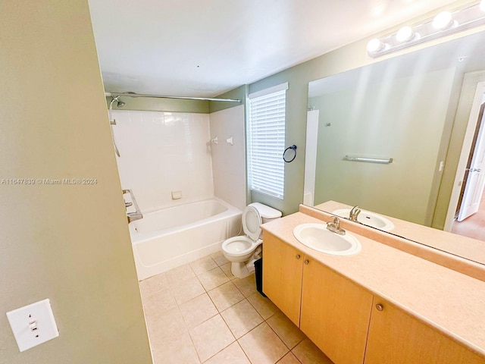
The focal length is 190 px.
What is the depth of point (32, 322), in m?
0.490
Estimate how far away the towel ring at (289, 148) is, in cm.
205.0
